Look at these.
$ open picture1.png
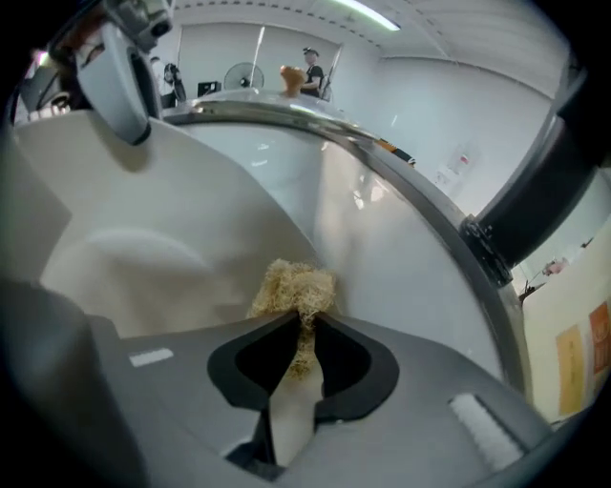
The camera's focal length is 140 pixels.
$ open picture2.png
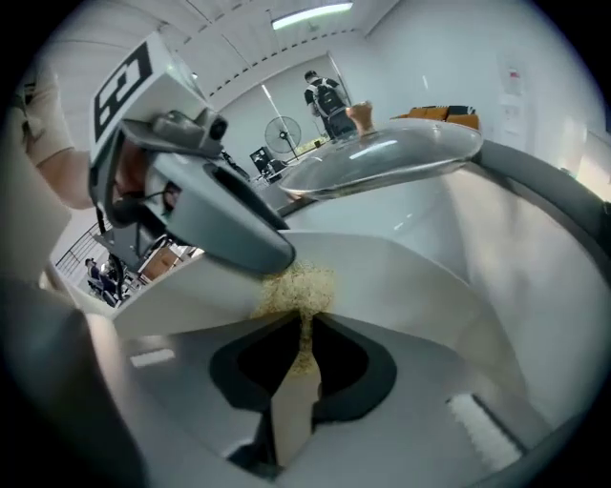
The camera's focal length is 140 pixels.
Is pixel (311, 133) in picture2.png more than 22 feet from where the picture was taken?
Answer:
nope
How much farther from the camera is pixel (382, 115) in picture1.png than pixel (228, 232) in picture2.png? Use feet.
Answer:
7.0 feet
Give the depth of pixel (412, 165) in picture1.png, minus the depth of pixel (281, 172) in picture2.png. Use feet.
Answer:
-2.4 feet
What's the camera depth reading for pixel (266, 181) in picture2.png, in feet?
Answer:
approximately 9.4 feet
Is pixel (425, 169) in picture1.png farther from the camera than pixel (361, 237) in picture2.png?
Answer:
yep
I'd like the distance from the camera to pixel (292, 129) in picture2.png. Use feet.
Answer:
approximately 8.9 feet
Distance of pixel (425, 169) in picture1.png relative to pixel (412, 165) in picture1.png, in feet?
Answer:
approximately 0.8 feet
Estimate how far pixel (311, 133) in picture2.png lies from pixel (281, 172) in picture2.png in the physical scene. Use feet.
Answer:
approximately 4.4 feet
